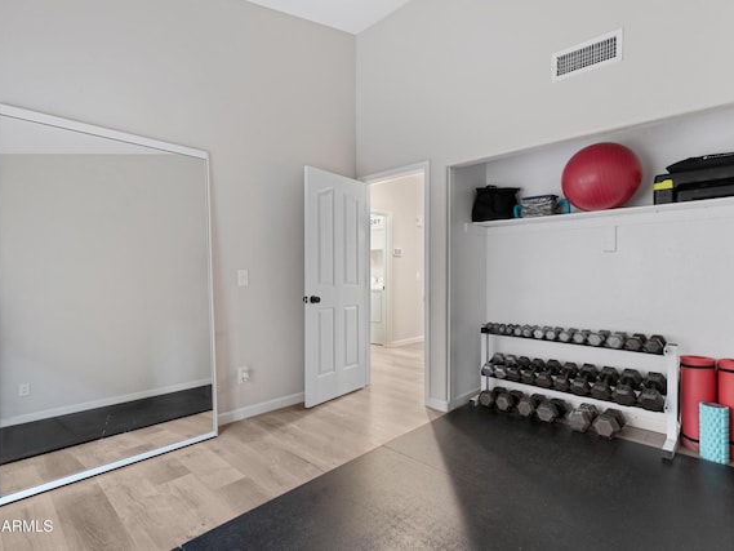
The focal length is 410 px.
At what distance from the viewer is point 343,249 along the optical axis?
4028 mm

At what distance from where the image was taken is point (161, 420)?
10.1ft

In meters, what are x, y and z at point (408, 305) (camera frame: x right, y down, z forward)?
(0.70, 0.50, 6.96)

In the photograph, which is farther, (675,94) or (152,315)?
(152,315)

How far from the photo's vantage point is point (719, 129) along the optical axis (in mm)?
2703

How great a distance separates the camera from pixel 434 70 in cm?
364

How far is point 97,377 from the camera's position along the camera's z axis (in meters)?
2.79

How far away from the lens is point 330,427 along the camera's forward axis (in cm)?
327

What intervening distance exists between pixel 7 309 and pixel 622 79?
13.1ft

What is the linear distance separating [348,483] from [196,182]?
7.99 feet

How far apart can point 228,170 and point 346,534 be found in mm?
2777

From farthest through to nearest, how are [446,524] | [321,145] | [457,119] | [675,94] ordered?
[321,145], [457,119], [675,94], [446,524]

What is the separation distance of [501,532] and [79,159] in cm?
325

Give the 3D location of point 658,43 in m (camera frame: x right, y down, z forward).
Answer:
(1.75, -1.39, 2.44)

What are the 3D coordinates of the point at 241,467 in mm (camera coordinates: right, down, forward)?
(-798, 1228, 2642)

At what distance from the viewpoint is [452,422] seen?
327 centimetres

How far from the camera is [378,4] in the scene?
12.6 ft

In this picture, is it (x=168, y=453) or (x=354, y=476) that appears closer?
(x=354, y=476)

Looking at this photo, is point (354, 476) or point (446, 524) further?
point (354, 476)

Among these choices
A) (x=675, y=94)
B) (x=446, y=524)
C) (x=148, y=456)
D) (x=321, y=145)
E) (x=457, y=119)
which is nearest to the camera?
(x=446, y=524)

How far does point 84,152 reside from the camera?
8.92 ft

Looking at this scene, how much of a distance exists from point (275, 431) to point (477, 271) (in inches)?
88.9

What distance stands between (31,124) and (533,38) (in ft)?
11.1
